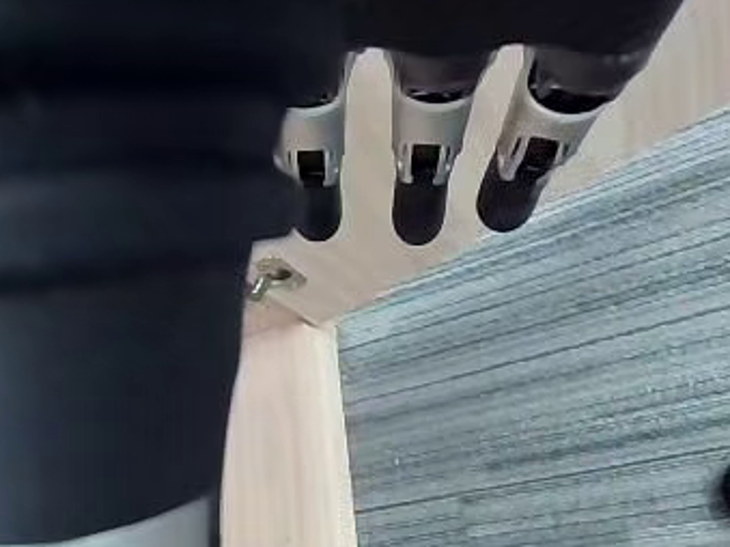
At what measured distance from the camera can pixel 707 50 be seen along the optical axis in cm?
49.4

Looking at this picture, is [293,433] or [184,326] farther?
[293,433]

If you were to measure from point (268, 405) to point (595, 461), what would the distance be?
0.318 meters

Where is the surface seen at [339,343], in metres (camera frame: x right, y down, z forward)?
(-0.030, 0.077, 0.720)

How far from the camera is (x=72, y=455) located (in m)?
0.050

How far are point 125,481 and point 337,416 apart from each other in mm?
627

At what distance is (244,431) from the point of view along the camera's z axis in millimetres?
655

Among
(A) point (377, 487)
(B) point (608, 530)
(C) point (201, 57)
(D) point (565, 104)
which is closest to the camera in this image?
(C) point (201, 57)

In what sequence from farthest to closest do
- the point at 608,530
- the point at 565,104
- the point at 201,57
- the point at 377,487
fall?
the point at 377,487
the point at 608,530
the point at 565,104
the point at 201,57

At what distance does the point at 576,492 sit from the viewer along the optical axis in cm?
56.1

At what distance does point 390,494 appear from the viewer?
2.071ft

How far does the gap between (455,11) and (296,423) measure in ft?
1.965

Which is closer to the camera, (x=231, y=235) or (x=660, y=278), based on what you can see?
(x=231, y=235)

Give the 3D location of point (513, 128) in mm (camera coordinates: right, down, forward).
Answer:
(31, -30, 146)

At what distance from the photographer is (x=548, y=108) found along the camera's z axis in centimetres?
13.1

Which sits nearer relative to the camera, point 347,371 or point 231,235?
point 231,235

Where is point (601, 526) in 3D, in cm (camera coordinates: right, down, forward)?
(20.1, 21.4, 54.0)

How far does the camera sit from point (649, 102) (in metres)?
0.513

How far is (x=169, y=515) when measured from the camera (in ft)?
0.171

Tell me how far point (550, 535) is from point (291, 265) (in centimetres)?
32.5

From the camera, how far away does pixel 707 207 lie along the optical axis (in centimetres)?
61.2

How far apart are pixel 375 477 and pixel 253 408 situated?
147 millimetres

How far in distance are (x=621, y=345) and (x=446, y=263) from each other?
19.4 cm
